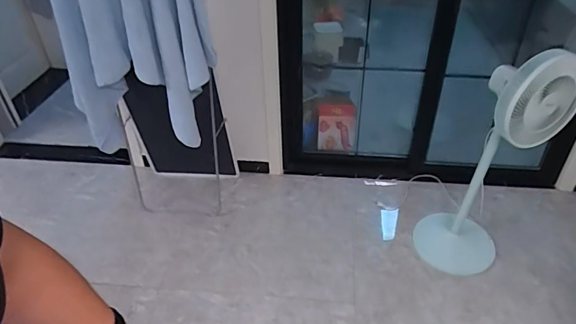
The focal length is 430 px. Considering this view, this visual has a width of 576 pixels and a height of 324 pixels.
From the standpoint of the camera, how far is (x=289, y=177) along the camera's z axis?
2.248 metres

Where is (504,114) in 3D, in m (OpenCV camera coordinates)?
(0.740, -0.162, 1.424)

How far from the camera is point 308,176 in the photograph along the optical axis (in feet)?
7.457

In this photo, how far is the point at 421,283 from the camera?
1.814 meters

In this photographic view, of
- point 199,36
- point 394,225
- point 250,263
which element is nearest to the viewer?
point 199,36

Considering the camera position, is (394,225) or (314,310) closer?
(314,310)

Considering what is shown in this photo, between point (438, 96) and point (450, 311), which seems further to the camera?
point (438, 96)

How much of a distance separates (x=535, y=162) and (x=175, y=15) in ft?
5.959

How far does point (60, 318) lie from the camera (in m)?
0.526

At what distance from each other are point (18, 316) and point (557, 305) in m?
1.964

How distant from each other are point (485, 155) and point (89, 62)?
156.2 centimetres

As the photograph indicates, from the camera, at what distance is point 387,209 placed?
6.923ft

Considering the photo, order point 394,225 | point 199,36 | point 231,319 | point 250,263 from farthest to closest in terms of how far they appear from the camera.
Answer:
point 394,225, point 250,263, point 231,319, point 199,36

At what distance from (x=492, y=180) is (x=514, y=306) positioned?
24.69 inches

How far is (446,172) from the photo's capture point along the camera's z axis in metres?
2.113

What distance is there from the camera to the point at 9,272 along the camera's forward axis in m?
0.484

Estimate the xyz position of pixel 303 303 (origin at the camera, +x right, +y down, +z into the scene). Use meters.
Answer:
(0.062, 0.552, 1.668)

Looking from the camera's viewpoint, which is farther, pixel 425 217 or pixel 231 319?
pixel 425 217

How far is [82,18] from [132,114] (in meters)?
0.595

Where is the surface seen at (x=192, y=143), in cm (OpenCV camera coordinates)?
(-37.2, -7.1, 168.8)

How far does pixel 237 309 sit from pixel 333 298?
377mm

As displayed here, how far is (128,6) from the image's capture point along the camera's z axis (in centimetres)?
145.6

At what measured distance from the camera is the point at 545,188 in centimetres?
219.4
